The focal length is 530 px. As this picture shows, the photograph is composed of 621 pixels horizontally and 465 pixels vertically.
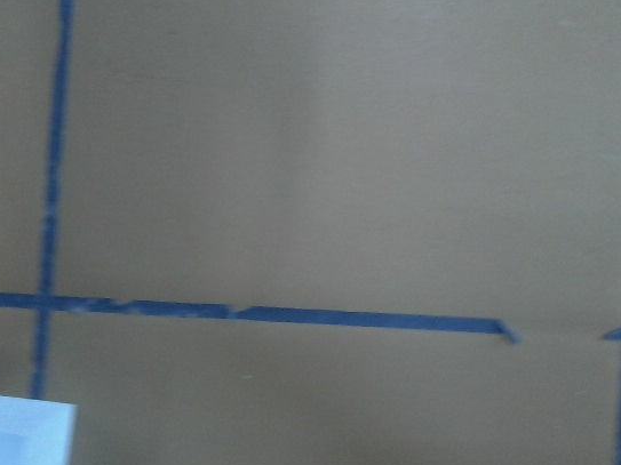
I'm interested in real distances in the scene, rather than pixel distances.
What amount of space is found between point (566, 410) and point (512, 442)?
42 millimetres

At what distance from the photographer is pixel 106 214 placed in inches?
13.92

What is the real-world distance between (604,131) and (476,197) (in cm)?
9.9

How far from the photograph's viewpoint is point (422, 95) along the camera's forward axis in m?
0.363

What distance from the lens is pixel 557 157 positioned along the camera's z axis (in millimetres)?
365

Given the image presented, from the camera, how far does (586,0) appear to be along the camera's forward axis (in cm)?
36.8

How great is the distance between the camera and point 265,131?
0.359 m

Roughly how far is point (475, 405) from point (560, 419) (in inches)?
2.32

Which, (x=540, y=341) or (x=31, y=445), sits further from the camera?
(x=540, y=341)

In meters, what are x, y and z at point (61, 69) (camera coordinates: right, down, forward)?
(-0.171, -0.112, 0.357)

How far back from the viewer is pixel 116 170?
0.355m

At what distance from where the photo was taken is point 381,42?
0.363m

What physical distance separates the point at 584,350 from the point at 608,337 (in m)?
0.019

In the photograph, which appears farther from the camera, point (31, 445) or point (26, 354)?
point (26, 354)

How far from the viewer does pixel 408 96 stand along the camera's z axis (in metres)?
0.363

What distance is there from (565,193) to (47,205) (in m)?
0.352

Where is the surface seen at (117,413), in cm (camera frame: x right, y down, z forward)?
(-13.0, 12.2, 35.2)

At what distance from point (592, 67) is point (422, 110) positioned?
121 millimetres

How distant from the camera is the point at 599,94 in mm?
367

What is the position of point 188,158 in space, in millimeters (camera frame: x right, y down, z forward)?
(-83, -51, 358)
